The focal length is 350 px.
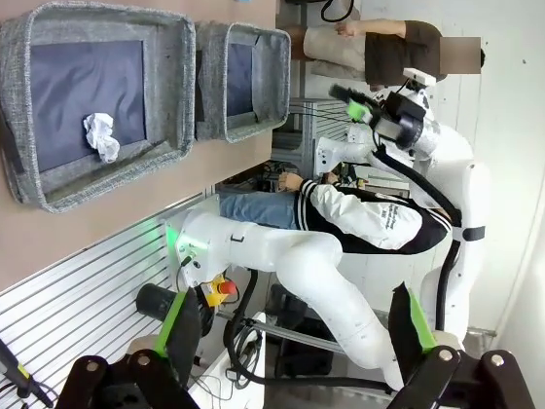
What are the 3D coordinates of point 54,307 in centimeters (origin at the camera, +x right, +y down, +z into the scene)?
(-40.8, 19.2, 55.5)

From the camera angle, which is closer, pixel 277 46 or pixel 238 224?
pixel 277 46

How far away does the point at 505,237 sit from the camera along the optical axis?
3.05m

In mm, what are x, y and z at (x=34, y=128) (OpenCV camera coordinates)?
(-283, -91, 346)

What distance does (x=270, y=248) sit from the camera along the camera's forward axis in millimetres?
811

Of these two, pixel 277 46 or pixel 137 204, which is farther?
pixel 277 46

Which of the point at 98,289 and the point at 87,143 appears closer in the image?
the point at 87,143

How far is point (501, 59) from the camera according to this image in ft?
8.31

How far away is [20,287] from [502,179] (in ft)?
11.83

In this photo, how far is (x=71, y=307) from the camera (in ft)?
1.95

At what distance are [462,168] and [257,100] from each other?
49.8 centimetres

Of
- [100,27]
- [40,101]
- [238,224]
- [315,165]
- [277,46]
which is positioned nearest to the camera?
[40,101]

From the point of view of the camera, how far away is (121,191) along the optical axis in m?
0.51

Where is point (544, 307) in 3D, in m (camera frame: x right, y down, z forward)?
(2.421, 0.914, 2.379)

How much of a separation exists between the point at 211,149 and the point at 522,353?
3.48 m

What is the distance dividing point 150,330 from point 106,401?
2.791 feet

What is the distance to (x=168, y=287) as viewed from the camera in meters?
0.90

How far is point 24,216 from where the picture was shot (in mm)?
358

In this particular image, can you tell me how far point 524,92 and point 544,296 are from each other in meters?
1.87

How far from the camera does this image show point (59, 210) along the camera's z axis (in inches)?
12.96

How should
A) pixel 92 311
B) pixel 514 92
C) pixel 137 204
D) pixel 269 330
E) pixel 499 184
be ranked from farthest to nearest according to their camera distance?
pixel 499 184 > pixel 514 92 > pixel 269 330 > pixel 92 311 > pixel 137 204

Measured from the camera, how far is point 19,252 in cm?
35.7

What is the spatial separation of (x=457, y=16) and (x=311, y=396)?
3.75m
